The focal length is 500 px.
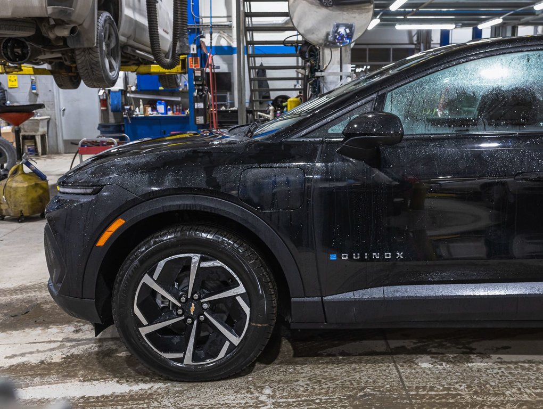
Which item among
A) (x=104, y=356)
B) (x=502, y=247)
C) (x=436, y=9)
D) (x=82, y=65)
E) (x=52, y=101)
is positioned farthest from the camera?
(x=52, y=101)

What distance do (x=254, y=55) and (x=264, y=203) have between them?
8.79m

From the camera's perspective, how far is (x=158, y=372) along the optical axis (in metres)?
2.39

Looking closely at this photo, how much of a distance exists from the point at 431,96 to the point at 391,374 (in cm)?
136

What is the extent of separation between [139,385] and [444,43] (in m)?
15.6

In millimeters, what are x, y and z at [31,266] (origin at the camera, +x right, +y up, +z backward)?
(-2149, -551, -4469)

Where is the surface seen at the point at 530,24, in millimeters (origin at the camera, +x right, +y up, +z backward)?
(7101, 4941, -13672)

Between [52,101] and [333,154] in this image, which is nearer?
[333,154]

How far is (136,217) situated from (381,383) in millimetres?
1398

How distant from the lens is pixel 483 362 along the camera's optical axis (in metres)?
2.56

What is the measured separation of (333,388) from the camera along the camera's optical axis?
2346 millimetres

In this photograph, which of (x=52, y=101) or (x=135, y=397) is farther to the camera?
(x=52, y=101)

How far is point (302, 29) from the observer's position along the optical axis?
486cm

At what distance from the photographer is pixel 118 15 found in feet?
20.6

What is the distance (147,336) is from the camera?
2.35 metres

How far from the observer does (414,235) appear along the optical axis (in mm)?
2215

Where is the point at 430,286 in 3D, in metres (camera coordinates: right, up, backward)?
(0.72, -0.37, -2.26)

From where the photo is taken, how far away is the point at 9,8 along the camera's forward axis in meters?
4.47

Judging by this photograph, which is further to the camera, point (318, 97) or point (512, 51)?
point (318, 97)

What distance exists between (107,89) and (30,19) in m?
9.26

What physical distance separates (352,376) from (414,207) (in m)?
0.90

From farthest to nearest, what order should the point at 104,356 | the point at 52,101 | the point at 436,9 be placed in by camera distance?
1. the point at 52,101
2. the point at 436,9
3. the point at 104,356

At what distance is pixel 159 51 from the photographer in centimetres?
695
